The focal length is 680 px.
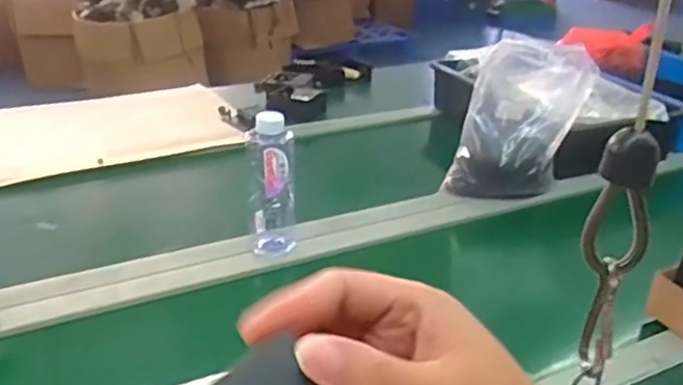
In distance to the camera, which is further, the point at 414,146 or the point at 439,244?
the point at 414,146

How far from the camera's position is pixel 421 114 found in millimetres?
1430

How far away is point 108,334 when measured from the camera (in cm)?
86.2

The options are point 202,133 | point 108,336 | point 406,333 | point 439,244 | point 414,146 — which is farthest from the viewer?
point 414,146

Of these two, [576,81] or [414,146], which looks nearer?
[576,81]

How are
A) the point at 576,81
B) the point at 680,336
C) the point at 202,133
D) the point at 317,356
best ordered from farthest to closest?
the point at 202,133 → the point at 576,81 → the point at 680,336 → the point at 317,356

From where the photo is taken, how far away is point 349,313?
26.9 centimetres

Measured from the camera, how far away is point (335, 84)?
151.9cm

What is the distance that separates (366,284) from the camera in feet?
0.887

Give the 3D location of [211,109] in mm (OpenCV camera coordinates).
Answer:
(-257, -164, 1349)

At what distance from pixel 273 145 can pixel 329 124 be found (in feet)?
1.843

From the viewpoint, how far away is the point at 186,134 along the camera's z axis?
4.238ft

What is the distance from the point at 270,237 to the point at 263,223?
0.029 metres

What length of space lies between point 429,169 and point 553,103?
503 mm

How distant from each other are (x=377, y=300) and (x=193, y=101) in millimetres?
1177

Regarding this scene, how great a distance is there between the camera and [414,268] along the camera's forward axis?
1.112 metres

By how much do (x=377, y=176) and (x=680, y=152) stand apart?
25.01 inches

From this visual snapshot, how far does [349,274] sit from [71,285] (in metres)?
0.581

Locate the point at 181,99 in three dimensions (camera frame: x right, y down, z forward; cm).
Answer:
(-32.9, -19.2, 140.3)

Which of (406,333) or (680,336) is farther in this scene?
(680,336)

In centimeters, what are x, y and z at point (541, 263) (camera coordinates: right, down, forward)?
(29.8, 10.5, 101.7)

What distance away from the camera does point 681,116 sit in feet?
3.769

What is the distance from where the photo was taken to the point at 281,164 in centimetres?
79.8
